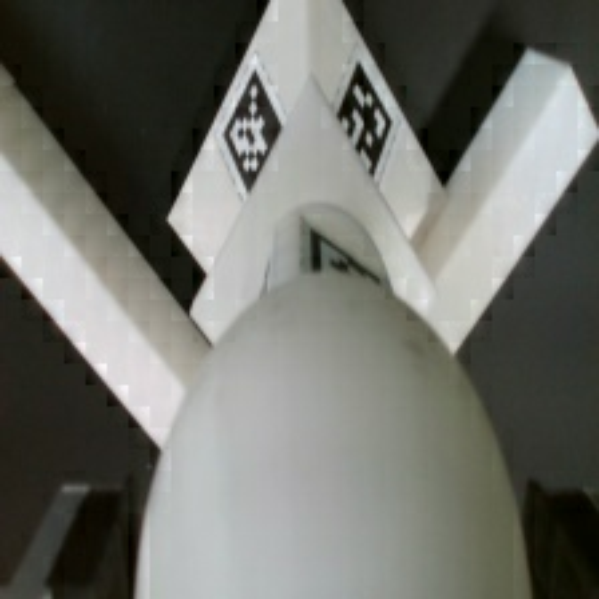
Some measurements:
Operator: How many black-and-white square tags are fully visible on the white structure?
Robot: Two black-and-white tags are fully visible.
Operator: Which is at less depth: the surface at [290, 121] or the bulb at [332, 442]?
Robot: the bulb at [332, 442]
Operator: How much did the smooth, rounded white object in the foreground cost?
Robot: I can't tell from the photo what it cost.
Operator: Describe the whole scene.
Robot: A large, smooth, rounded white object fills the lower middle of the view. Behind it is a white angular structure with black-and-white patterned tags, and pale bars stick out to the left and right. The background is dark, and dark gripper parts show at the bottom corners.
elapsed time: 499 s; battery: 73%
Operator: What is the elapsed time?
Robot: 499 s
